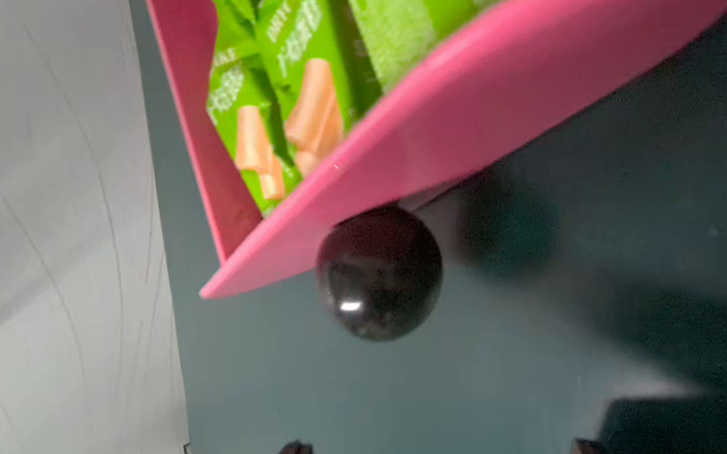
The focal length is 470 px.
Who's farther from the camera here, the spot at pixel [69, 413] or the spot at pixel [404, 7]? Use a full sentence. Of the pair the spot at pixel [69, 413] and the spot at pixel [404, 7], the one farther out is the spot at pixel [69, 413].
Which object, the spot at pixel [122, 384] or the spot at pixel [466, 382], has more distance to the camera? Use a full sentence. Of the pair the spot at pixel [122, 384] and the spot at pixel [466, 382], the one farther out is the spot at pixel [122, 384].
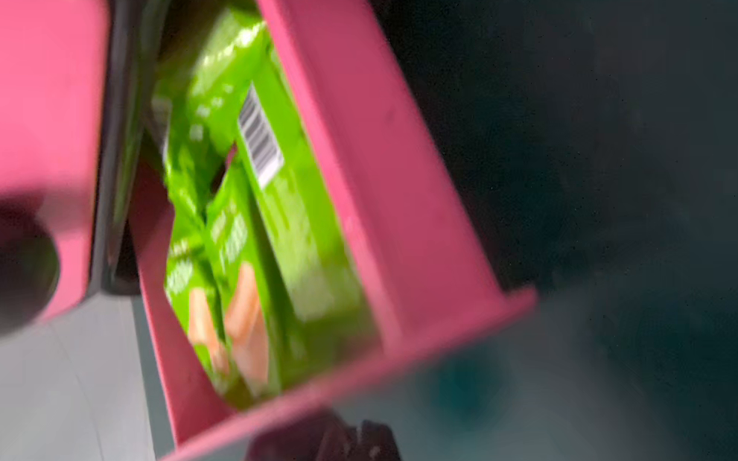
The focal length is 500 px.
Who's farther from the camera here, the spot at pixel [532, 281] or the spot at pixel [425, 223]? Use a full sentence. Of the pair the spot at pixel [532, 281] and the spot at pixel [425, 223], the one farther out is the spot at pixel [532, 281].
Which object, the spot at pixel [494, 66] or the spot at pixel [626, 68], has more distance to the camera? Use a full sentence. Of the pair the spot at pixel [494, 66] and the spot at pixel [626, 68], the one farther out is the spot at pixel [494, 66].
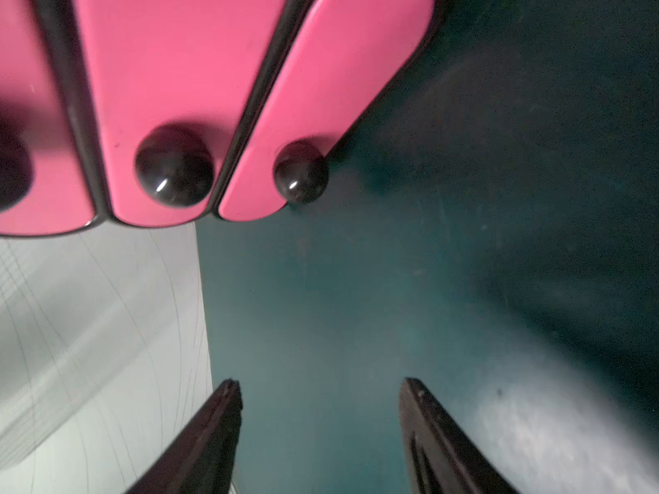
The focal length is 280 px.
Which object, the spot at pixel [571, 392] or the spot at pixel [458, 419], has more distance to the camera? Use a full sentence. Of the pair the spot at pixel [571, 392] and the spot at pixel [458, 419], the one farther out is the spot at pixel [458, 419].
